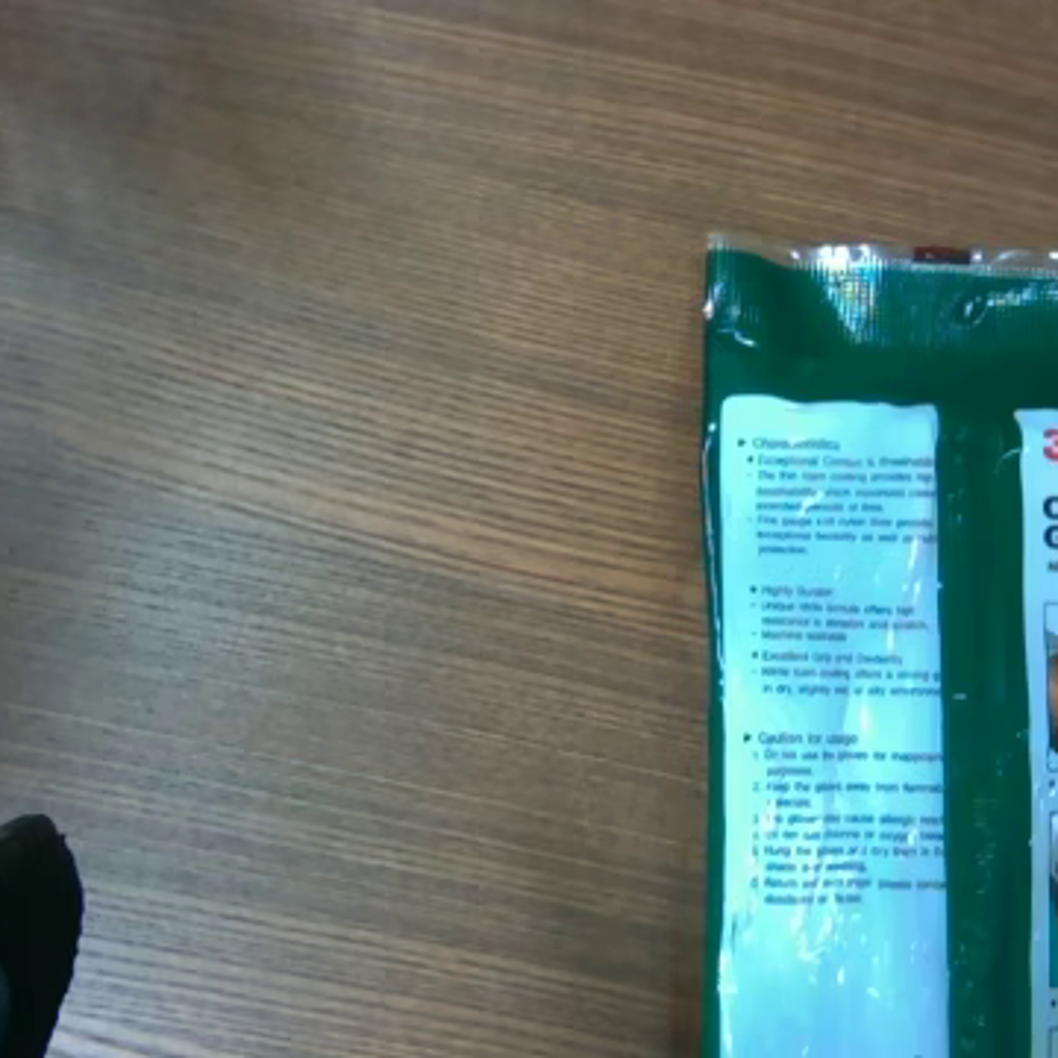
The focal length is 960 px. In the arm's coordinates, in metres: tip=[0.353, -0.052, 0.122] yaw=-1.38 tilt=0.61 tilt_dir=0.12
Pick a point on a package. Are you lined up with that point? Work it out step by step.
Package: at (980, 674)
Going straight down, the gripper lands at: (543, 755)
Gap right in the image ≈ 0.100 m
Gap up in the image ≈ 0.020 m
Image right, in the arm's axes = (cos(yaw), sin(yaw)) = (cos(-1.38), sin(-1.38)) = (0.190, -0.982)
Image up, in the arm's axes = (-sin(yaw), cos(yaw)) = (0.982, 0.190)
Move = gap right × image right + gap up × image up = 0.100 × (0.190, -0.982) + 0.020 × (0.982, 0.190) = (0.039, -0.094) m
Goal = tip + move = (0.353, -0.052) + (0.039, -0.094) = (0.392, -0.146) m
Length of the move = √(0.039² + (-0.094)²) = 0.102 m
Lined up (within 0.02 m)? 0.102 ≥ 0.02, so no
